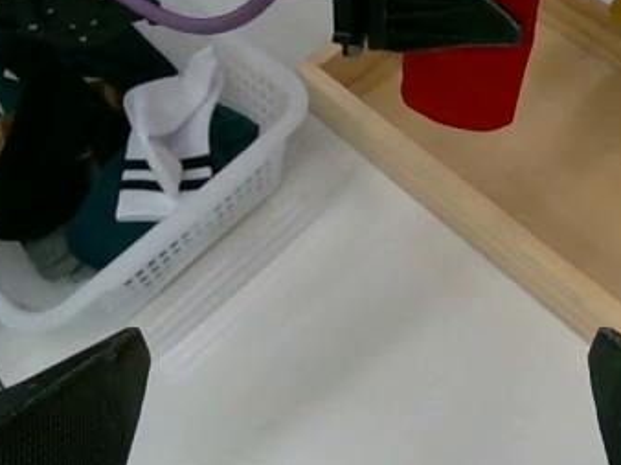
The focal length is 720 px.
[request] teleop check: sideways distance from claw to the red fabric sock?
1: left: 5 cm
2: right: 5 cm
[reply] 2: right: 5 cm
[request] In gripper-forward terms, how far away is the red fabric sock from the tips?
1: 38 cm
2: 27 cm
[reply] 2: 27 cm
